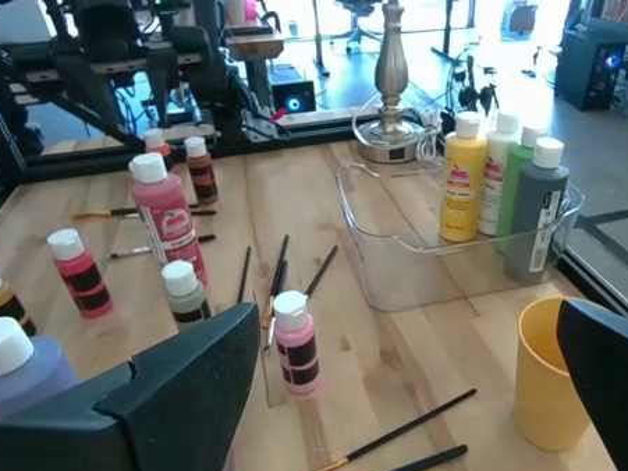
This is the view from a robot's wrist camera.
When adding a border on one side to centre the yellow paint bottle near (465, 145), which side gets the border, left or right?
Right
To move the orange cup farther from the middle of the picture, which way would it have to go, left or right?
Right
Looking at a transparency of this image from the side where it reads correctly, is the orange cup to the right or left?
Right
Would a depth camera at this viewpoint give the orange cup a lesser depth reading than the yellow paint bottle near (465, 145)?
Yes
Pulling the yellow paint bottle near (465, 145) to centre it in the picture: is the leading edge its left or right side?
Left
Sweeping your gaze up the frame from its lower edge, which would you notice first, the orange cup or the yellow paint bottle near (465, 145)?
The orange cup
